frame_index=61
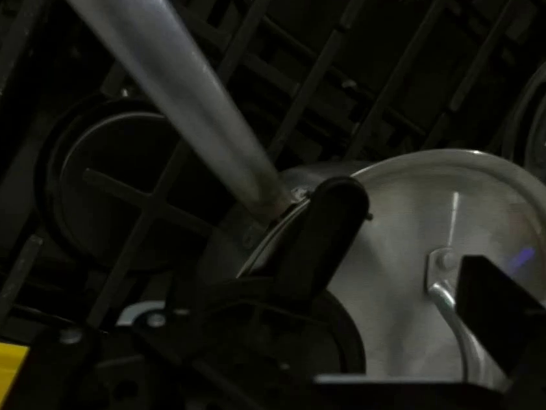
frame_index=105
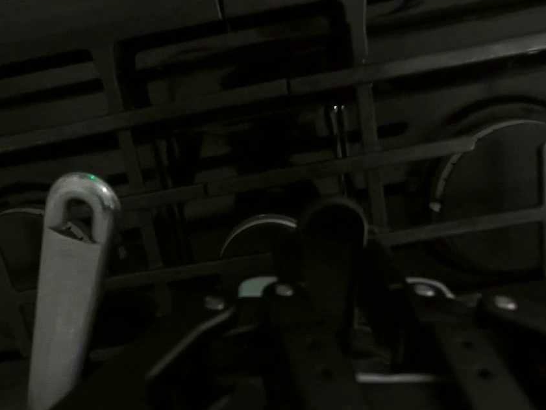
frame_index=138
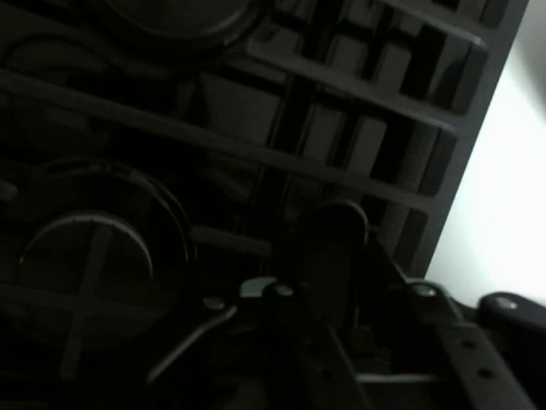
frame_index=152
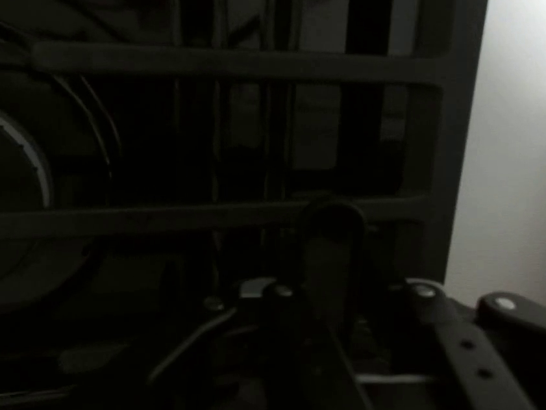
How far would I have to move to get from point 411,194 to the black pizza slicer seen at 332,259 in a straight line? 49 mm
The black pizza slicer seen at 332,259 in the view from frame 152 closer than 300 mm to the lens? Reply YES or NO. YES
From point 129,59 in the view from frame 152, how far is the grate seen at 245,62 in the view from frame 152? 37 mm
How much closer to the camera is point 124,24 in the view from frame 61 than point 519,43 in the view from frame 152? 72 mm
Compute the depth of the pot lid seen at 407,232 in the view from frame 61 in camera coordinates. 220 mm
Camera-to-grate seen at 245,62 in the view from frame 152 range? 155 mm
